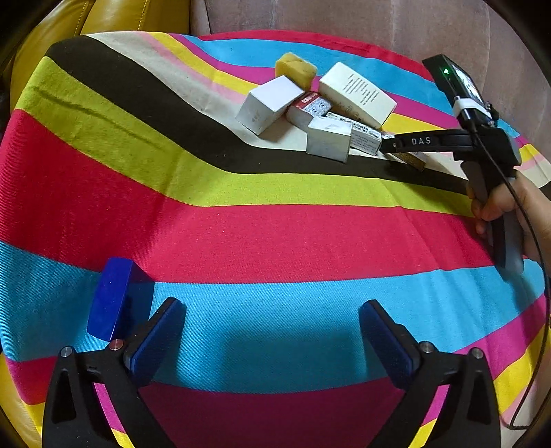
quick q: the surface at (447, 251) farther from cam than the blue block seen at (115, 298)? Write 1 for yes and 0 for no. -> 1
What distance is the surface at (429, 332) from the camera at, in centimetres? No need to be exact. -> Roughly 10cm
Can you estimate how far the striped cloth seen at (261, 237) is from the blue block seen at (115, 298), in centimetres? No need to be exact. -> Roughly 10cm
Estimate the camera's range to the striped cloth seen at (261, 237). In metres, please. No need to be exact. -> Roughly 0.15m
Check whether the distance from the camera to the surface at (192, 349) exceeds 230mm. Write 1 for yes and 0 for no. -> 0
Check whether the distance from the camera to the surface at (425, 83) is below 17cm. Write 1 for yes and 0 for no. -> 0
